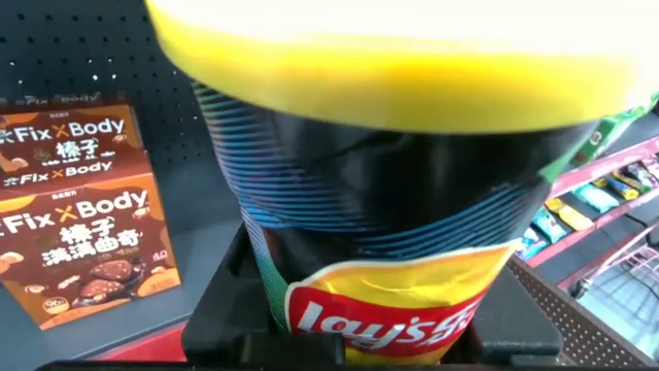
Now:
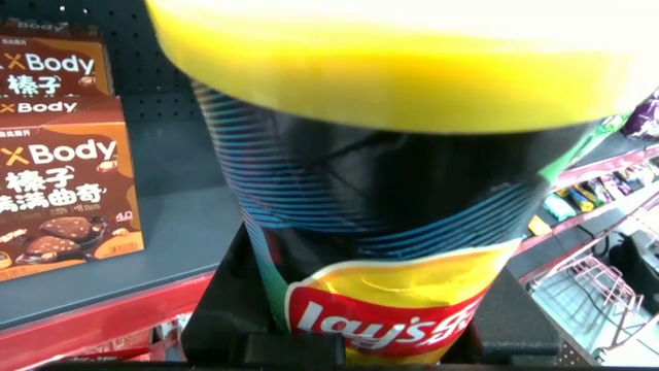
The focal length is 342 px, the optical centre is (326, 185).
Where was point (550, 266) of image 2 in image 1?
[600, 261]
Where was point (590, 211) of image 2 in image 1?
[635, 199]
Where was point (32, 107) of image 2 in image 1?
[77, 170]
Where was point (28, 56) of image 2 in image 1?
[71, 124]
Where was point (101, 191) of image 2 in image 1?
[138, 235]
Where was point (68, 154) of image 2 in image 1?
[108, 206]
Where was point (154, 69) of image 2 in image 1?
[177, 118]
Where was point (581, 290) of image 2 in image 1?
[641, 284]
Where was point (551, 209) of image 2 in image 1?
[590, 201]
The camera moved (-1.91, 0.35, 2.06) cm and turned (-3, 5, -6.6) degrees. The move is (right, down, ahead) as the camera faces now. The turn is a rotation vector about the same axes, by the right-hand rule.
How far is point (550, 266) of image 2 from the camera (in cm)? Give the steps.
Same point in image 1: (600, 261)
Lens distortion: small
Without the rotation = (600, 261) rotated by (3, -5, 6.6) degrees = (543, 265)
Parallax in x = 543 - 550 = -7 px, too small to triangulate
Estimated depth ≈ 153.0 cm
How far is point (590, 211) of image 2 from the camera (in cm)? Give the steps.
Same point in image 1: (635, 199)
Lens distortion: small
Without the rotation = (635, 199) rotated by (3, -5, 6.6) degrees = (582, 212)
Parallax in x = 582 - 590 = -8 px, too small to triangulate
Estimated depth ≈ 135.3 cm
